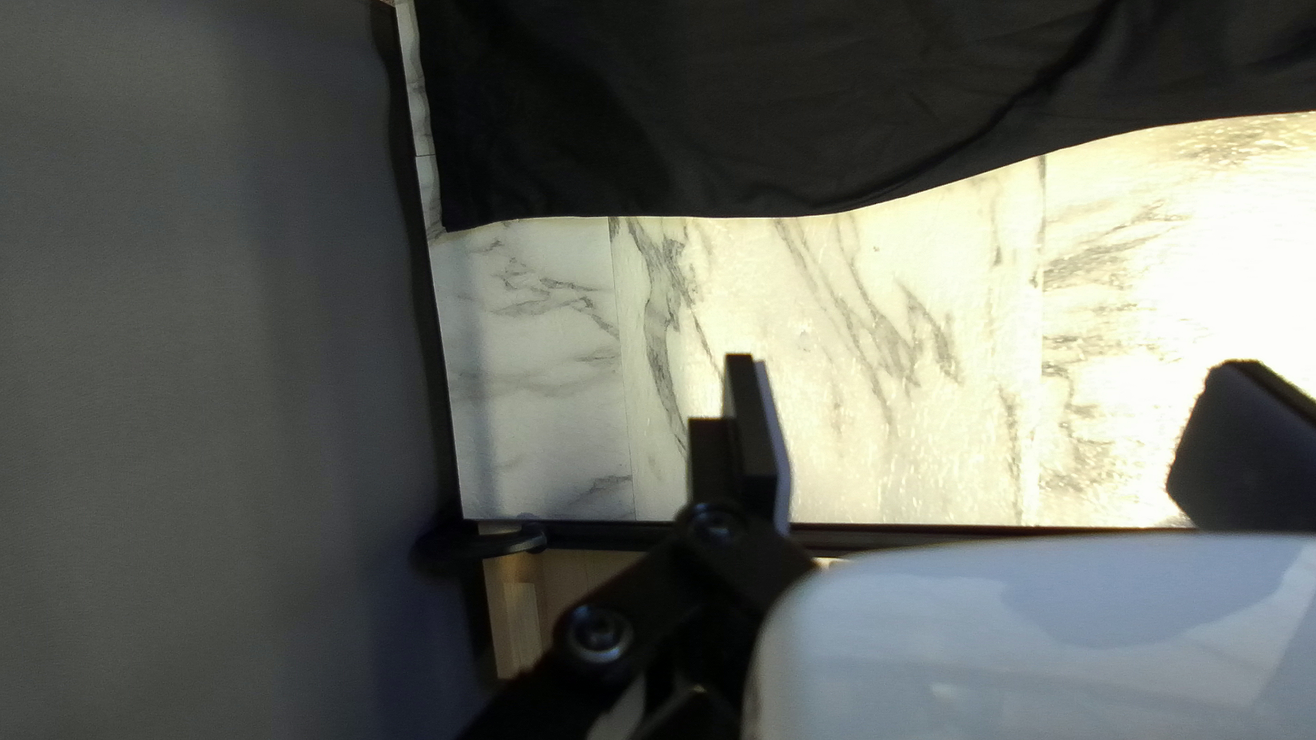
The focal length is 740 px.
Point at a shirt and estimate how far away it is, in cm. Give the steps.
Pixel: (823, 97)
Edge pixels: (432, 115), (1247, 115)
Span in pixels = 1247 - 432 = 815 px
Actual span ~ 55.9 cm
Depth = focal length * actual span / span in pixels = 740 * 55.9 / 815 = 50.8 cm
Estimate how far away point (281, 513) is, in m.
0.490
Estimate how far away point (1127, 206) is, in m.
0.487
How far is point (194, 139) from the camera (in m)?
0.428
